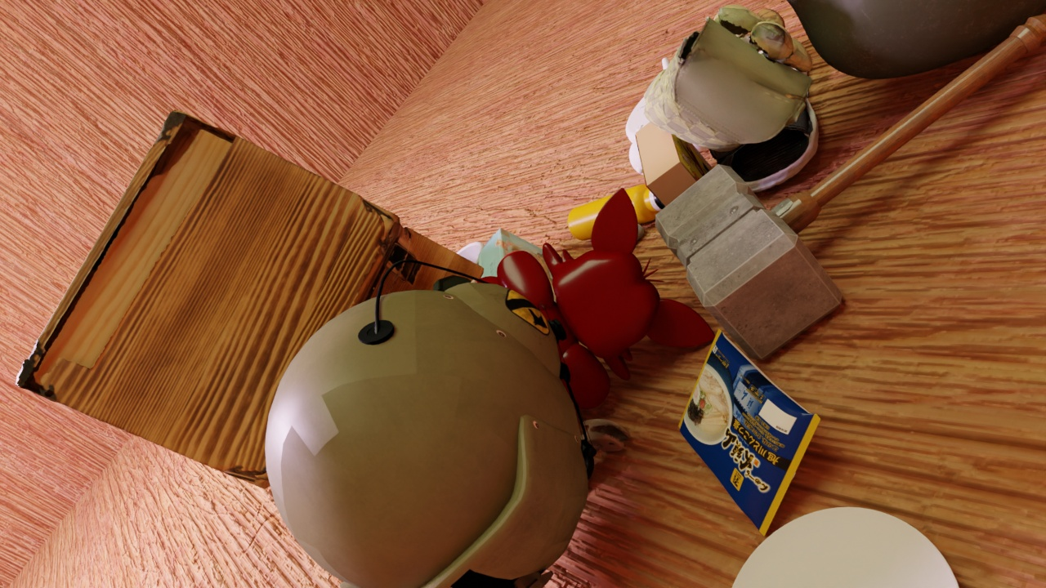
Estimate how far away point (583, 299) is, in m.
0.62
